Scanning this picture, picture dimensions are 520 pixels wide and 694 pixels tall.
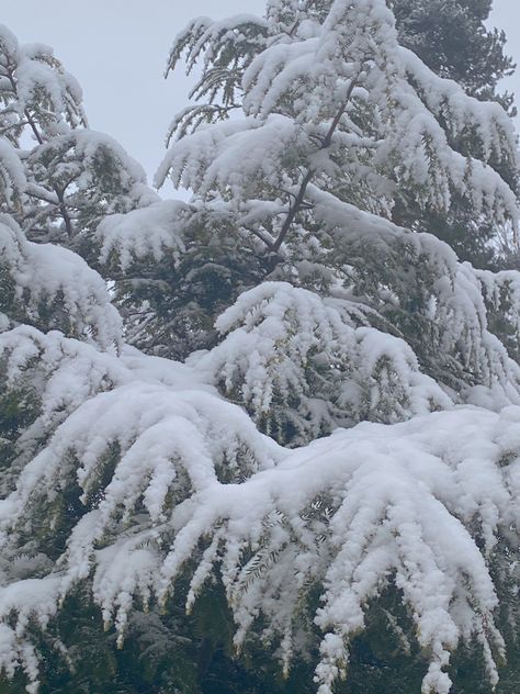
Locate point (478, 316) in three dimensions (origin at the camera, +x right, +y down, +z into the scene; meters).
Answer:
(0.96, -0.13, 3.54)

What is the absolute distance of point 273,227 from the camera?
431 centimetres

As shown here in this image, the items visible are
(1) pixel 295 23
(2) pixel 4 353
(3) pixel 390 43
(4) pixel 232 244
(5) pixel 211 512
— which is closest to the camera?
(5) pixel 211 512

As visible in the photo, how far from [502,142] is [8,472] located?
7.25ft

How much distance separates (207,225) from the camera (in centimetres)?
341

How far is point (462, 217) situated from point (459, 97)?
5.58m

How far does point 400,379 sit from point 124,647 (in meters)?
1.26

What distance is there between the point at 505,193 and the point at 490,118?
14.1 inches

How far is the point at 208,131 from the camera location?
149 inches

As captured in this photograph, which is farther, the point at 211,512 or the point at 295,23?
the point at 295,23

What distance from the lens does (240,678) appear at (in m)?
2.69

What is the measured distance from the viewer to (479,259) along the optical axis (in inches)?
396

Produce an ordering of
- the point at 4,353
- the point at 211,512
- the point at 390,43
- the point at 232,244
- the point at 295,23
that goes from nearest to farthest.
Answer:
the point at 211,512 < the point at 4,353 < the point at 390,43 < the point at 232,244 < the point at 295,23

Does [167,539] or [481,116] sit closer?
[167,539]

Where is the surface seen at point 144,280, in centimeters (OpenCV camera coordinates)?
(-53, -30, 370)

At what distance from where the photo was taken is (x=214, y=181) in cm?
319

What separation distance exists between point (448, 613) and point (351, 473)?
362 mm

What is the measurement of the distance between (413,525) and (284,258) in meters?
2.30

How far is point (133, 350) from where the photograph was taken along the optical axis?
3400mm

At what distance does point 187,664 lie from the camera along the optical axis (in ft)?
7.50

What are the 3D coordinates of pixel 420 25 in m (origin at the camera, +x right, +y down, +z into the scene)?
(2.27, -4.54, 11.47)

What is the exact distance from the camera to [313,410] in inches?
128

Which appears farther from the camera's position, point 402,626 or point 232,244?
point 232,244
